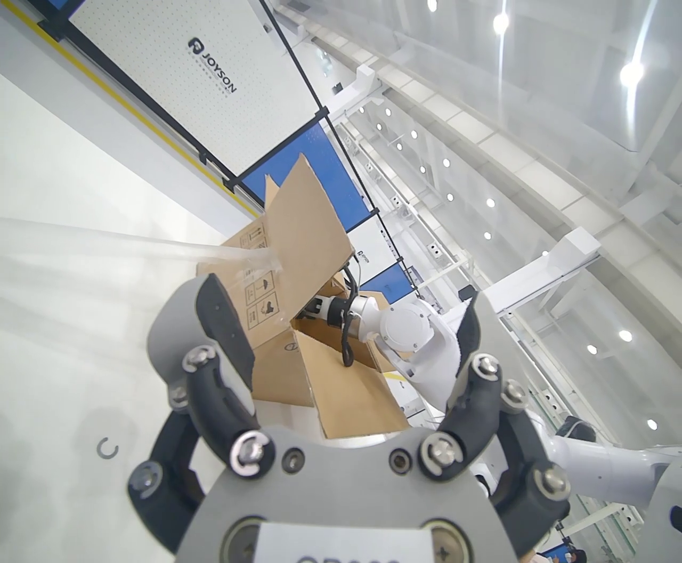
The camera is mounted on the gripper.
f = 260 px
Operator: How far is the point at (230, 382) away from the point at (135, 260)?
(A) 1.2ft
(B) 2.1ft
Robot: A
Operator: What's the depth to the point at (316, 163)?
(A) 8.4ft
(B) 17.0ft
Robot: A
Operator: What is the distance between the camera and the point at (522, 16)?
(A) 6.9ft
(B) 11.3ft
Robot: B
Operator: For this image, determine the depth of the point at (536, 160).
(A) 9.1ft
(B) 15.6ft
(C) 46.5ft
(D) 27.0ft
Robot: B
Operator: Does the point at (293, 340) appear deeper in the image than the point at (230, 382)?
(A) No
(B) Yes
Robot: B
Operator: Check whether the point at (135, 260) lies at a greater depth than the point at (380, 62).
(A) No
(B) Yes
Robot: A
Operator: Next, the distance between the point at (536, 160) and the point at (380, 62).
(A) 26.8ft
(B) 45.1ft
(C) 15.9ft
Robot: C
